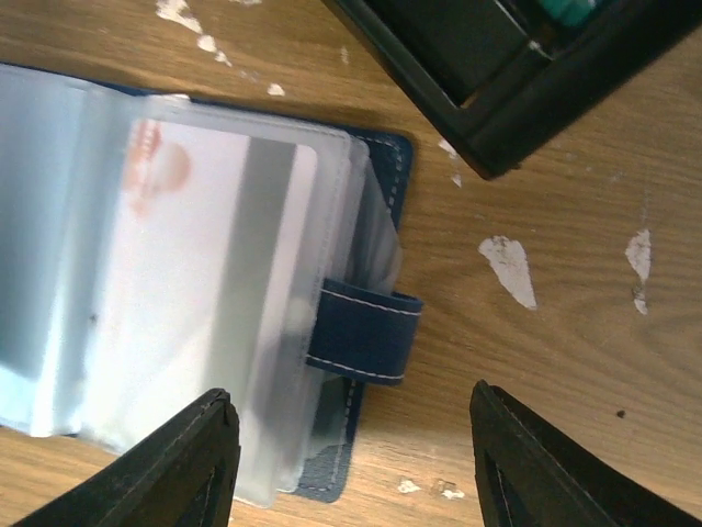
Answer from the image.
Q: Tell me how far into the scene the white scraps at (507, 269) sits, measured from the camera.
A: That's 117 mm.
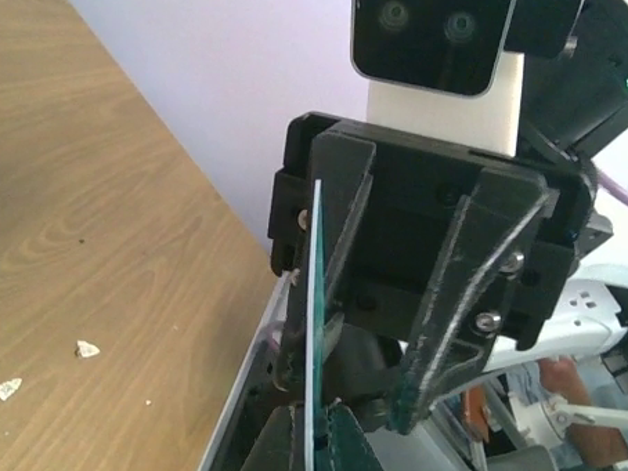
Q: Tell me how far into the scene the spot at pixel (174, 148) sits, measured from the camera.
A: That's 642 mm.
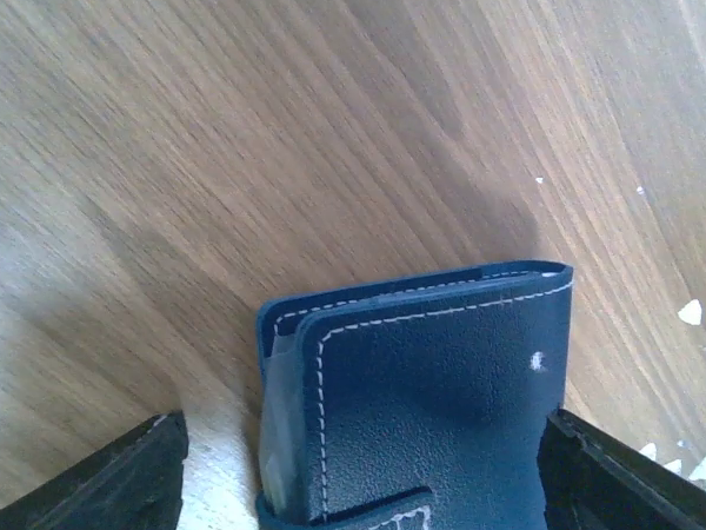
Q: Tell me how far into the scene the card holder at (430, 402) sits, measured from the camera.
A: That's 91 mm.
